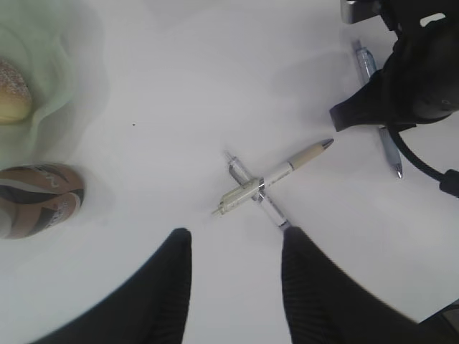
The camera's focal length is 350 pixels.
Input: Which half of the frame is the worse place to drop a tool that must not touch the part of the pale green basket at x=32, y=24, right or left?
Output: left
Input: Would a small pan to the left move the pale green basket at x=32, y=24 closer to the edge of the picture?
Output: no
